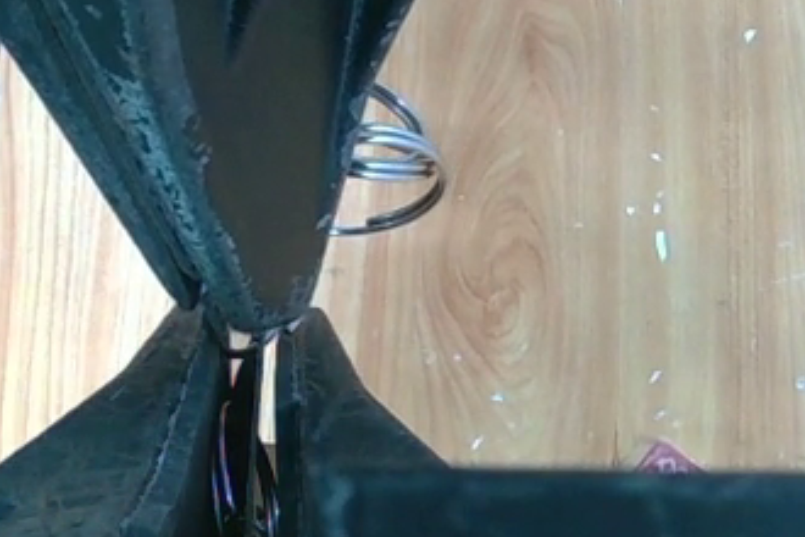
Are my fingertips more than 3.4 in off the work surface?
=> Yes.
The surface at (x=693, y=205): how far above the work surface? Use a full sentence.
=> Relative to the work surface, the height of the surface at (x=693, y=205) is 0.0 in.
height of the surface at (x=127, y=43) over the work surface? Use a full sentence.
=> Relative to the work surface, the height of the surface at (x=127, y=43) is 9.4 in.
